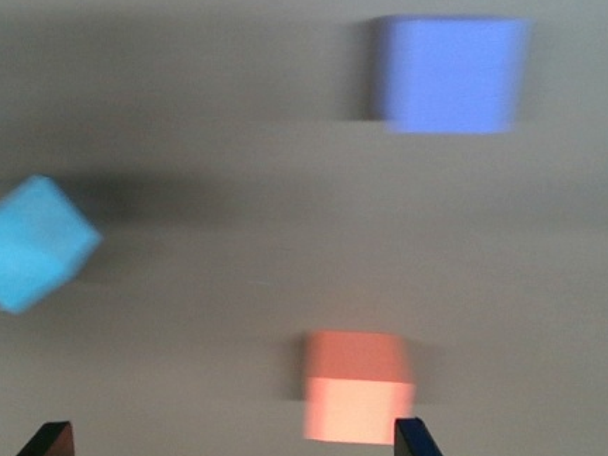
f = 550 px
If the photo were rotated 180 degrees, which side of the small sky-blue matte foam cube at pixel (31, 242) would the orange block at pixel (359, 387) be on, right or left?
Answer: left
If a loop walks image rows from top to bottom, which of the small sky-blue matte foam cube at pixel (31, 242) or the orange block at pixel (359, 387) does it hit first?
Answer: the small sky-blue matte foam cube
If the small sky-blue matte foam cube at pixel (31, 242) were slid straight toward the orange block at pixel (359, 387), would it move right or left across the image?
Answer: right
